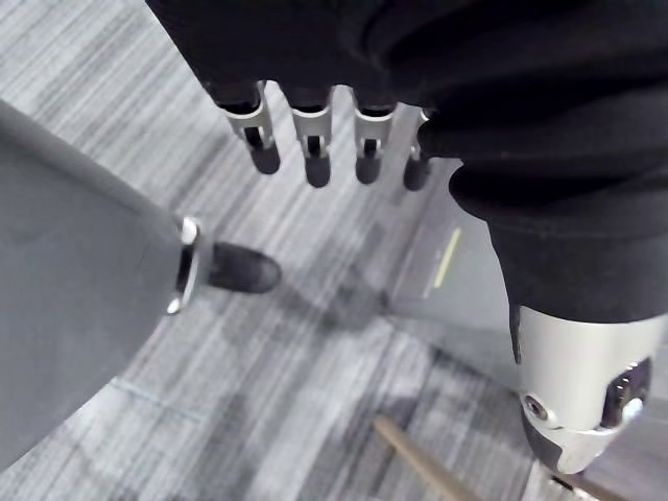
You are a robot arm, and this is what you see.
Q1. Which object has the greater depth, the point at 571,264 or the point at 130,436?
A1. The point at 130,436.

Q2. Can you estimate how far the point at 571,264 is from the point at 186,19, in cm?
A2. 10.0 centimeters.

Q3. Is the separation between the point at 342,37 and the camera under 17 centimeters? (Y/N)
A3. Y.

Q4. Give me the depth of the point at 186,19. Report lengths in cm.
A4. 7.1 centimeters.

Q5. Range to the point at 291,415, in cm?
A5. 49.3 centimeters.

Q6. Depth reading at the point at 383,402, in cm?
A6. 54.4 centimeters.

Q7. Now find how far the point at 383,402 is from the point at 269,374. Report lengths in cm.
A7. 20.5 centimeters.

